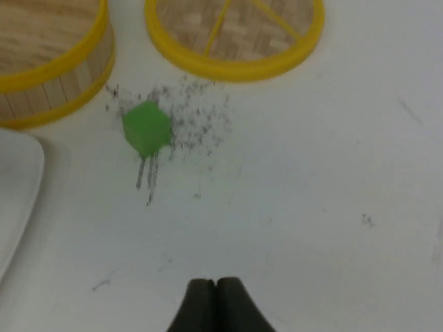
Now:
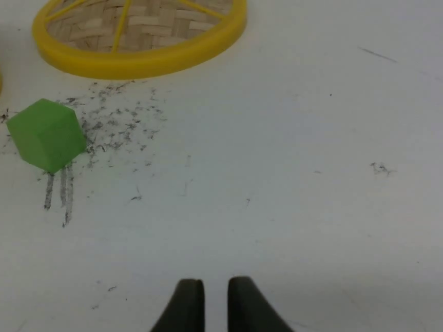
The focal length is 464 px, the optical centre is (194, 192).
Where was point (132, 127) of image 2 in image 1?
[205, 130]
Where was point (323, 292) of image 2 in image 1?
[296, 298]
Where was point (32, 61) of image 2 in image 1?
[140, 36]
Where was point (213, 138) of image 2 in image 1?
[261, 158]
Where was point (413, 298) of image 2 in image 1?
[347, 318]
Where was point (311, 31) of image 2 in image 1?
[369, 68]
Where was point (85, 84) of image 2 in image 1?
[178, 75]
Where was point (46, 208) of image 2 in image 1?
[137, 187]
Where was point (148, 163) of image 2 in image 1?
[210, 168]
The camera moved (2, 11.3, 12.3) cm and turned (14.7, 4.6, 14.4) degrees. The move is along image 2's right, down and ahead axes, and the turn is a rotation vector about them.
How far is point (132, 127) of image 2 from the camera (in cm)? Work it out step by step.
Same point in image 1: (205, 130)
Lens distortion: small
With the camera's turn undone = (205, 130) rotated by (-14.7, -4.6, -14.4) degrees = (167, 252)
Shift in y = 252 − 127 = 125 px
Pixels from centre = 252 − 192 = 60 px
Depth = (focal length × move down − pixels from centre × move ahead) / shift = (464 × 11.3 − 60 × 12.3) / 125 = (5243.2 − 738) / 125 = 4505.2 / 125 = 36.0 cm
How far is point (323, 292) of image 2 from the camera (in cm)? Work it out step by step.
Same point in image 1: (296, 298)
Lens distortion: small
With the camera's turn undone = (296, 298) rotated by (-14.7, -4.6, -14.4) degrees = (305, 402)
Shift in y = 402 − 292 = 110 px
Pixels from centre = 402 − 192 = 210 px
Depth = (focal length × move down − pixels from centre × move ahead) / shift = (464 × 11.3 − 210 × 12.3) / 110 = (5243.2 − 2583) / 110 = 2660.2 / 110 = 24.2 cm
